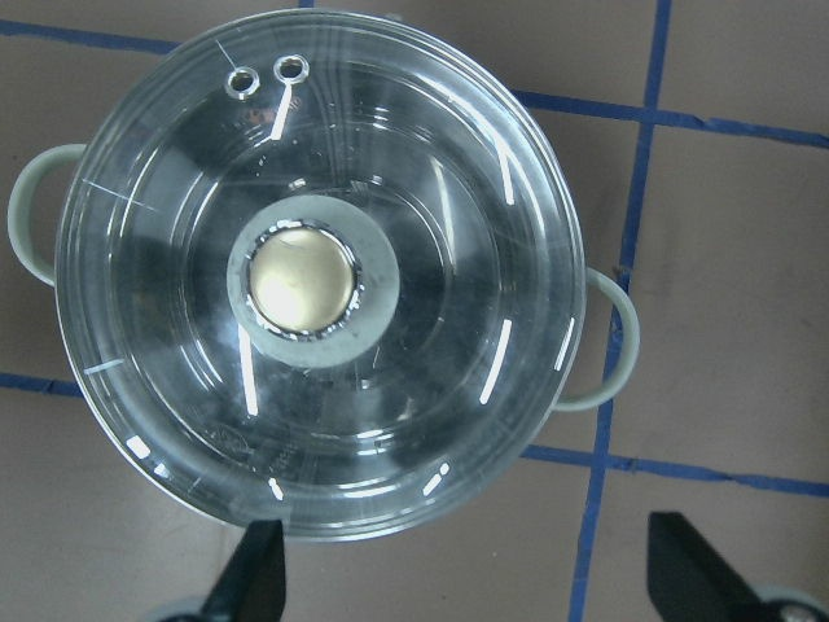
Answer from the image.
Q: how much sideways and how much vertical for the gripper to target the lid
Round it.
A: I'd say 5 cm left and 7 cm up.
Q: How far forward, along the gripper's axis, is the lid from the tips of the jaws? Round it.
A: That'd be 7 cm.
